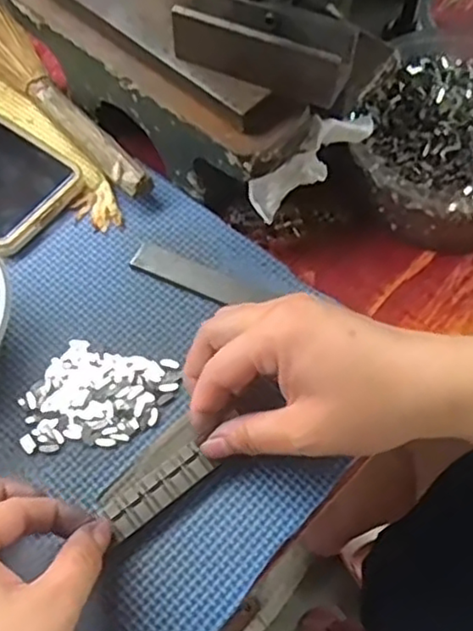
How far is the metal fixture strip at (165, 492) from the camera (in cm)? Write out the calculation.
Edges: (114, 540), (214, 462)
Real size ≈ 6.3 cm
Apparent size = √((214 - 114)² + (540 - 462)²) = 127 px
Focal length ≈ 660 px
Depth = focal length · real size / apparent size = 660 · 6.3 / 127 = 32.7 cm
